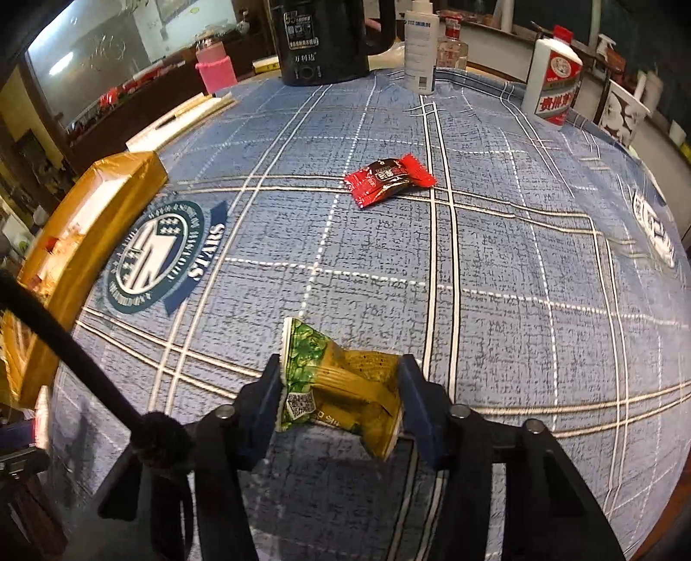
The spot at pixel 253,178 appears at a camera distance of 210 millimeters.
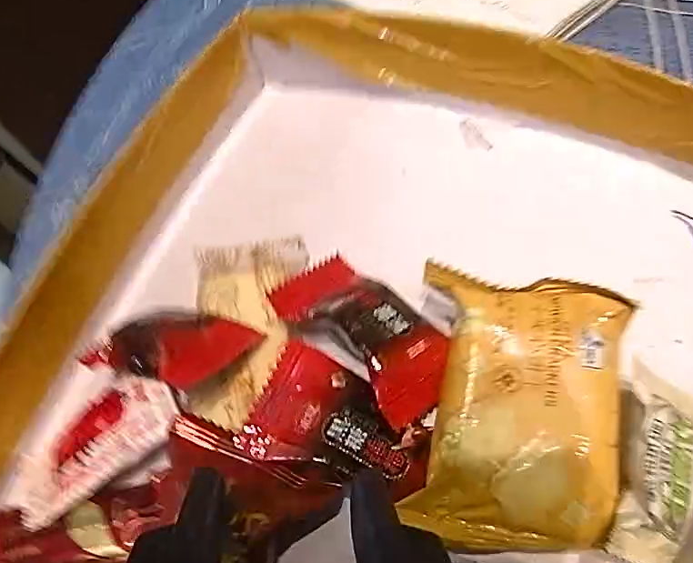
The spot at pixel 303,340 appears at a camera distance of 170 millimeters.
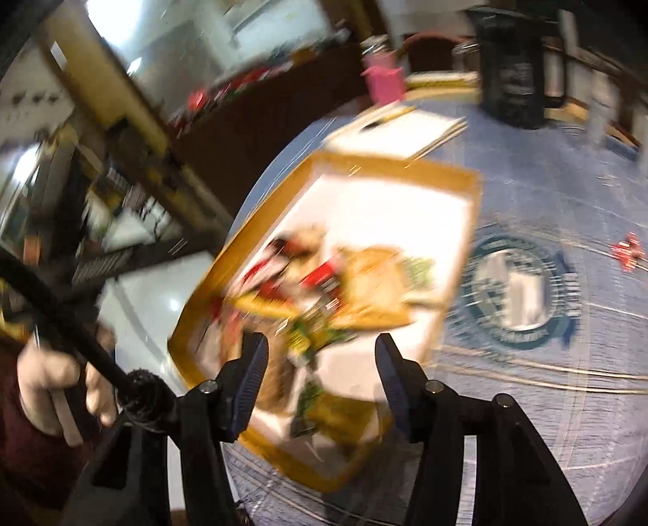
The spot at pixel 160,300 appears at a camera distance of 1627 millimeters.
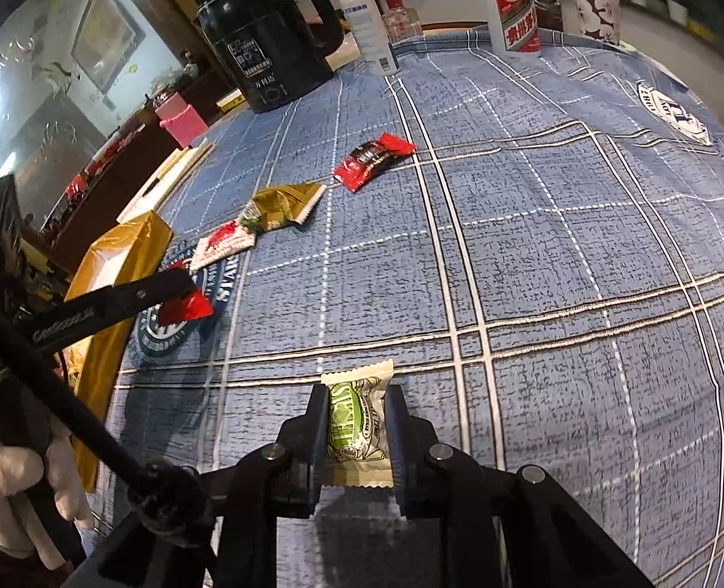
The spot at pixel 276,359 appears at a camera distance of 169 millimeters.
